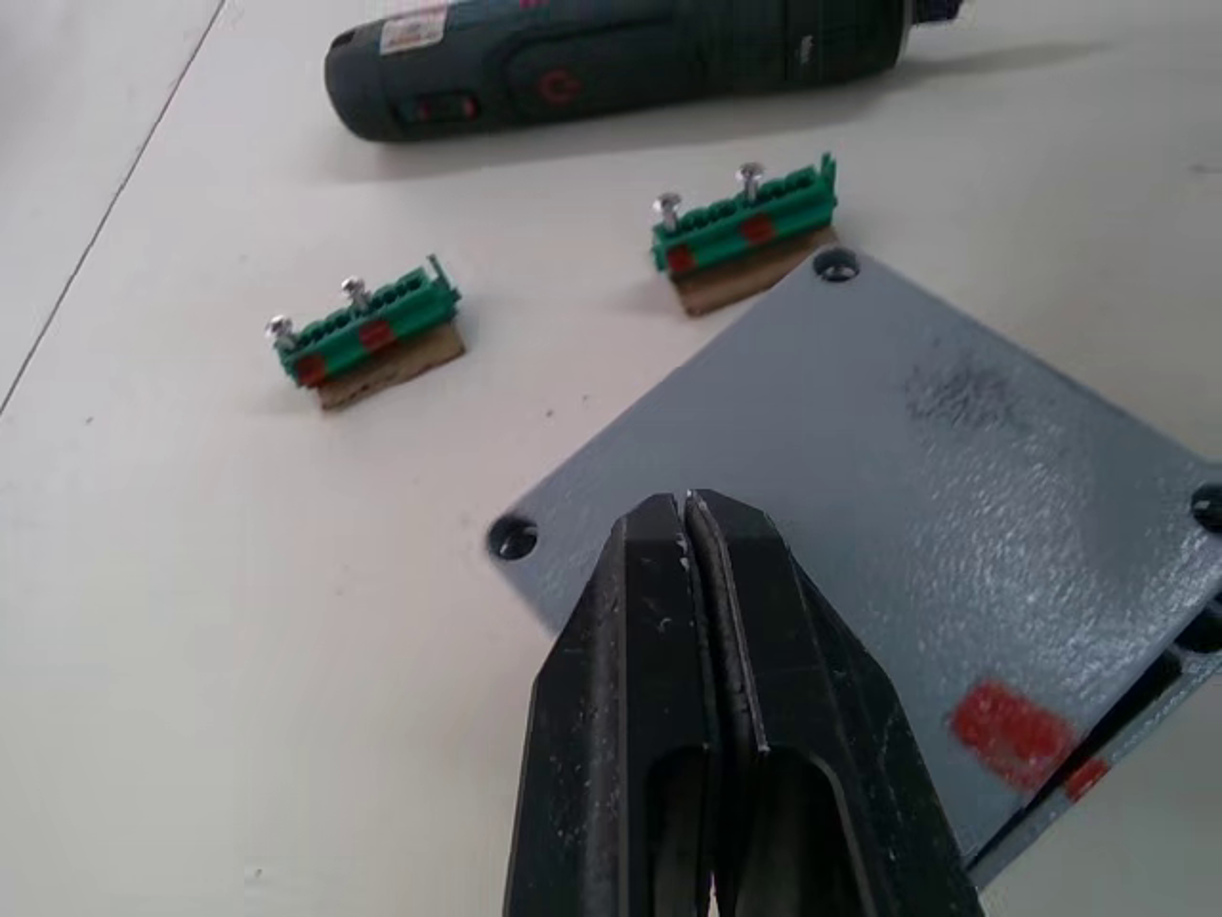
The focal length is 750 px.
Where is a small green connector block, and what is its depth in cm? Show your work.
Location: (791, 205)
Edge pixels: (656, 261), (832, 188)
Span in pixels = sqrt((832 - 656)**2 + (261 - 188)**2) = 191 px
Physical span ~ 4.7 cm
Depth = focal length * physical span / span in pixels = 750 * 4.7 / 191 = 18.5 cm
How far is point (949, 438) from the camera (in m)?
0.108
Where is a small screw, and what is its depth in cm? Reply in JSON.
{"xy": [669, 201], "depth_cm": 18.3}
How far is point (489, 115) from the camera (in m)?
0.225
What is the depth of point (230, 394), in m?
0.210
